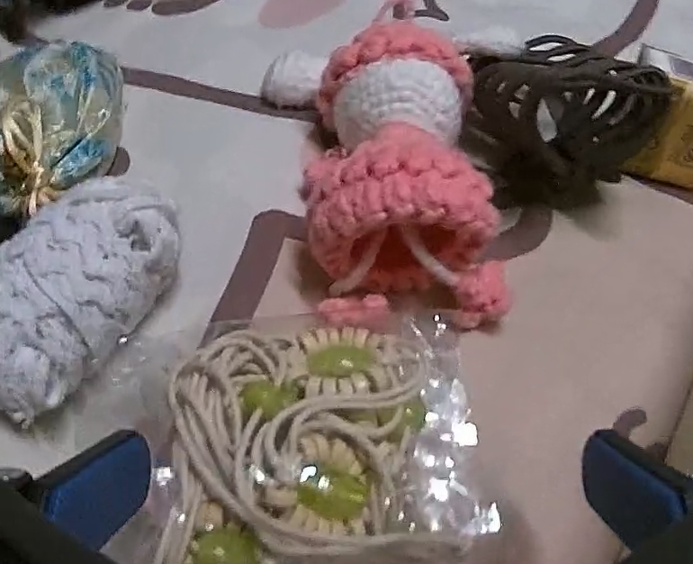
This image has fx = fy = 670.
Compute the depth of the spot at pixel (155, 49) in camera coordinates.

The z-distance from the camera to the spot at pixel (155, 49) is 27.8 centimeters.

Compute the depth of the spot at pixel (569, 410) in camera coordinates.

The z-distance from the camera to the spot at pixel (569, 410) is 20.8 centimeters.

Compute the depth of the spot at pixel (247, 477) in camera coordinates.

The z-distance from the camera to the spot at pixel (247, 477) is 15.4 centimeters.

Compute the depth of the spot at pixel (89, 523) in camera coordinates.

The z-distance from the camera to the spot at pixel (89, 523) is 10.0 centimeters.

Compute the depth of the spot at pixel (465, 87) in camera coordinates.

The z-distance from the camera to the spot at pixel (465, 87) is 23.1 centimeters.

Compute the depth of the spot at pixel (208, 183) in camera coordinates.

The z-distance from the camera to the spot at pixel (208, 183) is 23.9 centimeters.

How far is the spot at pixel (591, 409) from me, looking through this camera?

The spot at pixel (591, 409) is at a depth of 20.8 centimeters.

